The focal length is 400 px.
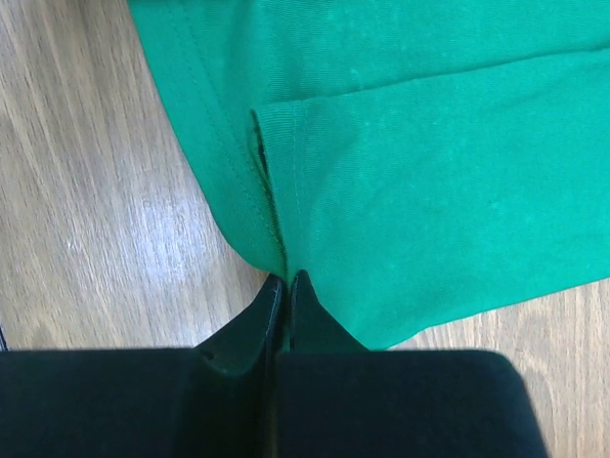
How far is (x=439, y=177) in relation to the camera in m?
0.181

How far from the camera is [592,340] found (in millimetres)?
216

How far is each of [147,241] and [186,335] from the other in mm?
48

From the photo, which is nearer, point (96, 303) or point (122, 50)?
point (122, 50)

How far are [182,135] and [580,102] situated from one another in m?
0.178

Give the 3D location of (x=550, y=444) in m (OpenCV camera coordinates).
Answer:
(0.141, 0.124, 0.229)

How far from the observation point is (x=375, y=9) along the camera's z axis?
16.3 centimetres

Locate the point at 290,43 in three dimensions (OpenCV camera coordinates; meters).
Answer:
(-0.006, -0.075, 0.161)

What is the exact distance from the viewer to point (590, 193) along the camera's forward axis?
190 mm

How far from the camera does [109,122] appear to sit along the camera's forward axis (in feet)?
0.541

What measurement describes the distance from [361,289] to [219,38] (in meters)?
0.124

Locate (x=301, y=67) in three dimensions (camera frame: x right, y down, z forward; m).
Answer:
(-0.001, -0.067, 0.165)

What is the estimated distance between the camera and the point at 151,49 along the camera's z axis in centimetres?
15.7

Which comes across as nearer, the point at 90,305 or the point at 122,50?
the point at 122,50

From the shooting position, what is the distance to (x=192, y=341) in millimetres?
191

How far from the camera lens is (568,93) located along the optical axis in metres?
0.178

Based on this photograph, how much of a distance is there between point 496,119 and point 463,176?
0.029 m

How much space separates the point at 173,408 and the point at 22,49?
0.589ft

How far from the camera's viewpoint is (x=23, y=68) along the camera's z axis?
0.515 ft
